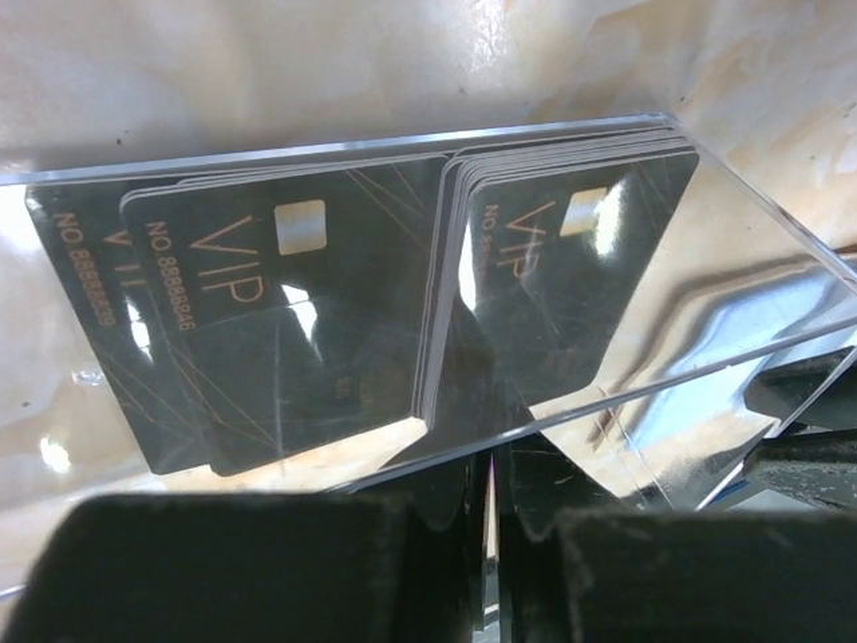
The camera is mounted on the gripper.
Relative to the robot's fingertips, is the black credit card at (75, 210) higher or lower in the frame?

higher

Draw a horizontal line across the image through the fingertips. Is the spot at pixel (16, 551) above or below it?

below

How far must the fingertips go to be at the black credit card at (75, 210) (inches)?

about 3.8 in

